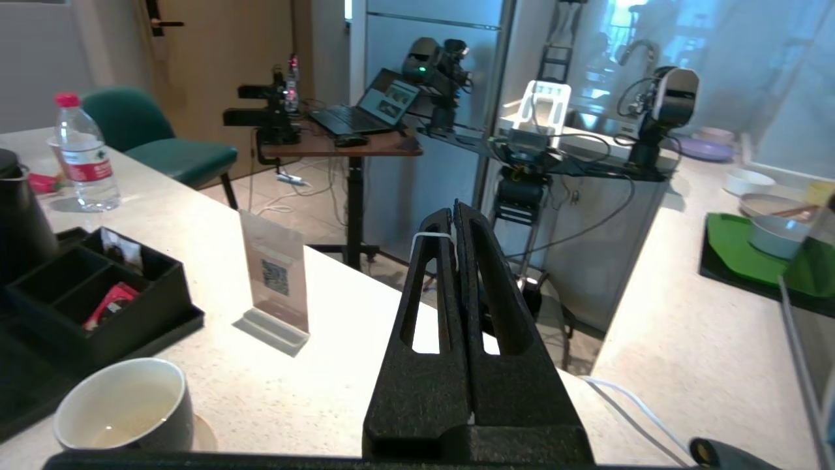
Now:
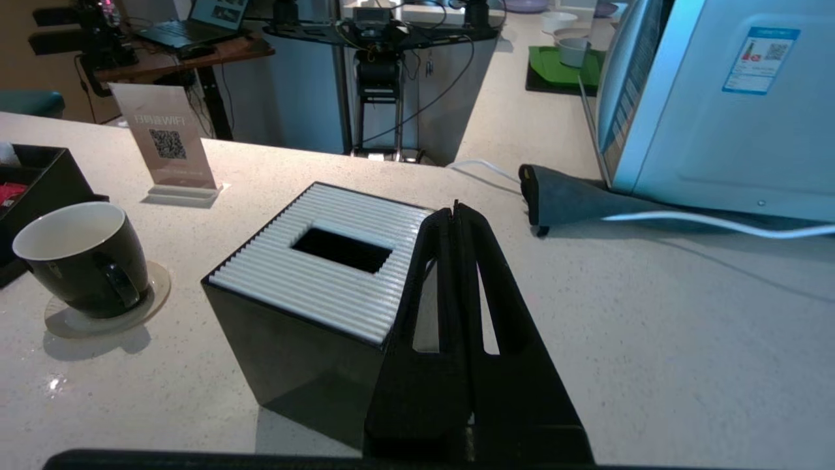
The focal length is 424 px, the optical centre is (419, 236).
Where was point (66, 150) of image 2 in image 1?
[180, 264]
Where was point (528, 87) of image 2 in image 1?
[703, 270]
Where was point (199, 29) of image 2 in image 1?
[362, 119]
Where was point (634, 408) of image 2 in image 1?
out of view
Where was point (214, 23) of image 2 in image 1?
[377, 115]
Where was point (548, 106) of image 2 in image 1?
[731, 307]
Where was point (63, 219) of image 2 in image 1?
[128, 372]
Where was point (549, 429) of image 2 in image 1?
on the gripper
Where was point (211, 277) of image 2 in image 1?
out of view
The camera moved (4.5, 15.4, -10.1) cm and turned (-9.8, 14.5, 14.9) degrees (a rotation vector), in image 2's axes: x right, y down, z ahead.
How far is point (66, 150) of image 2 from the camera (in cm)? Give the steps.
In image 1: (180, 264)
Lens distortion: small
Corrected for the turn = (180, 264) rotated by (9.8, -14.5, -14.9) degrees = (26, 278)
Disparity in y = 278 - 150 = 128 px
Pixels from centre = 278 - 236 = 42 px
Depth = (focal length · move down - pixels from centre · move ahead) / disparity = (424 · 15.4 - 42 · (-10.1)) / 128 = (6529.6 - (-424.2)) / 128 = 6953.8 / 128 = 54.3 cm
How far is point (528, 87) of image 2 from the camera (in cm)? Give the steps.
In image 1: (703, 270)
Lens distortion: small
Corrected for the turn = (703, 270) rotated by (9.8, -14.5, -14.9) degrees = (562, 145)
Disparity in y = 145 - 87 = 58 px
Pixels from centre = 145 - 236 = -91 px
Depth = (focal length · move down - pixels from centre · move ahead) / disparity = (424 · 15.4 - (-91) · (-10.1)) / 58 = (6529.6 - 919.1) / 58 = 5610.5 / 58 = 96.7 cm
